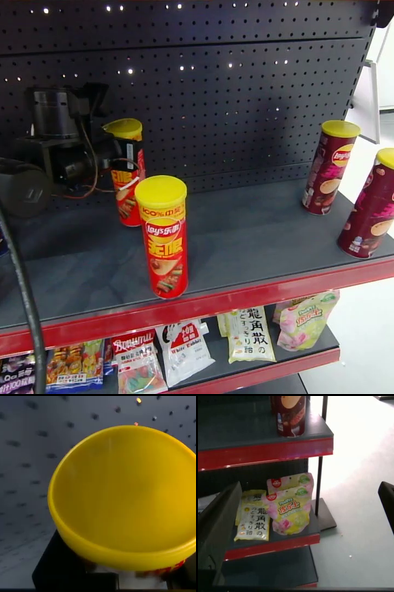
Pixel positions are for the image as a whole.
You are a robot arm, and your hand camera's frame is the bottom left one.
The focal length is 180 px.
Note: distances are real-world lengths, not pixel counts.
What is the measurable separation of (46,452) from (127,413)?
10.5cm

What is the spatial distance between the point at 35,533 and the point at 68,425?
6.90 inches

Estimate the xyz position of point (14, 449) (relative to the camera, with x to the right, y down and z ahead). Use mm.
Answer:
(-85, -45, 190)

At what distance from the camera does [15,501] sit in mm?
232

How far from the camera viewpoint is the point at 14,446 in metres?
0.19

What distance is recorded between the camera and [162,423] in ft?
0.80

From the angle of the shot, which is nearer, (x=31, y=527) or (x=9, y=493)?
(x=9, y=493)

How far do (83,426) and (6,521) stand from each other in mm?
159

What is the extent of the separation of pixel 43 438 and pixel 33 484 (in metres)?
0.06

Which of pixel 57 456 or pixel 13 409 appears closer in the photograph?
pixel 13 409

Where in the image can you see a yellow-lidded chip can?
(134,494)

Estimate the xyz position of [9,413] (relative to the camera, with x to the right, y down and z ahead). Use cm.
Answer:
(-7.8, -7.2, 16.5)

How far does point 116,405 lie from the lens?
0.20 m

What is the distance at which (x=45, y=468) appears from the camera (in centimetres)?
21.9

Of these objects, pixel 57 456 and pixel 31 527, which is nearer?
pixel 57 456

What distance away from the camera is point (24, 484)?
8.71 inches

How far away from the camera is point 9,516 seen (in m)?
0.24

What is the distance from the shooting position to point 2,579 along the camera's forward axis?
30.3cm
